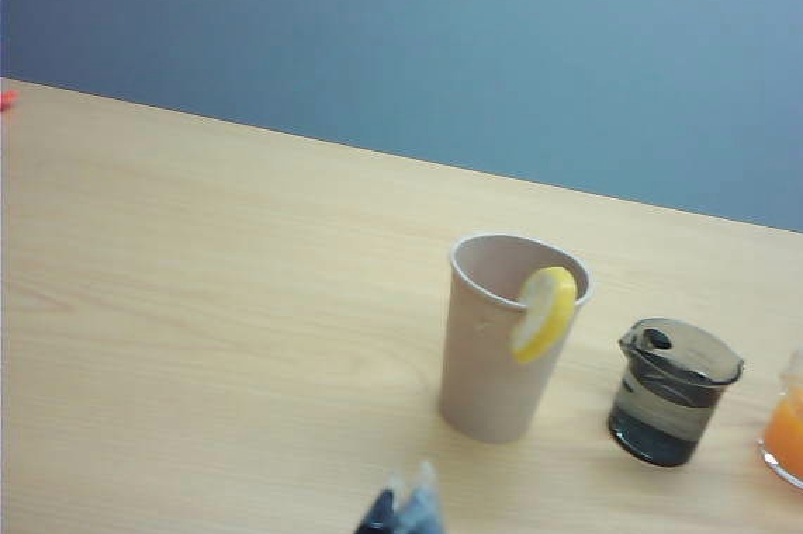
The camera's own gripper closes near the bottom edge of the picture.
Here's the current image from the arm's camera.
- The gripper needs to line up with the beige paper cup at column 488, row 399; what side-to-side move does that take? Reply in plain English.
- To line the gripper up with the beige paper cup at column 488, row 399, it needs to move 2.1 cm right.
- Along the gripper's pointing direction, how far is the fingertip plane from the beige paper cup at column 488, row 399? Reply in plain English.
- Looking down the gripper's axis, the fingertips are behind the beige paper cup at column 488, row 399 by 18.5 cm.
